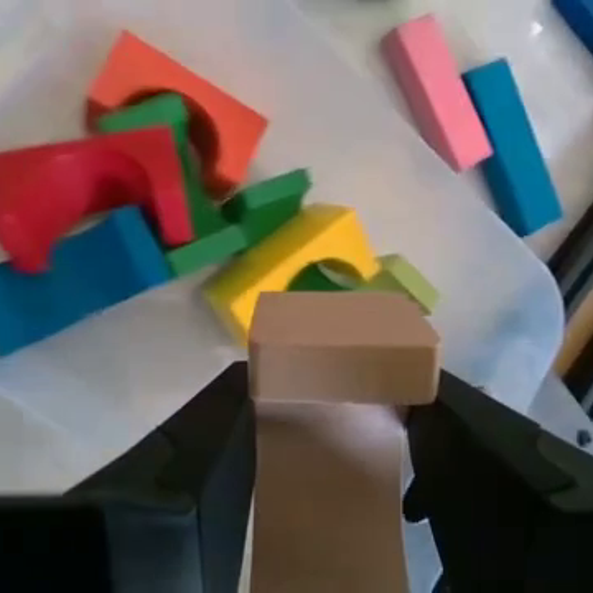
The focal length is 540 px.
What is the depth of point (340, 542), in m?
0.090
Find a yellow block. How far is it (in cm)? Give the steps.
Pixel: (322, 236)
Edges: (213, 306), (361, 230)
Apparent size = √((361 − 213)² + (306 − 230)²) = 166 px
Physical size ≈ 6.5 cm
Depth = focal length × physical size / apparent size = 540 × 6.5 / 166 = 21.1 cm
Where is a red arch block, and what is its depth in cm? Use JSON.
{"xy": [61, 182], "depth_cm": 17.6}
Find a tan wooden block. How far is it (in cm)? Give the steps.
Pixel: (343, 345)
Edges: (249, 348), (438, 348)
Apparent size = 438 − 249 = 189 px
Physical size ≈ 2.9 cm
Depth = focal length × physical size / apparent size = 540 × 2.9 / 189 = 8.3 cm
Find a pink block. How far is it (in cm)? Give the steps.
Pixel: (415, 50)
Edges: (410, 107), (461, 84)
Apparent size = √((461 − 410)² + (107 − 84)²) = 56 px
Physical size ≈ 2.7 cm
Depth = focal length × physical size / apparent size = 540 × 2.7 / 56 = 26.0 cm
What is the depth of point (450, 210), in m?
0.278
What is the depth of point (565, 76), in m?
0.315
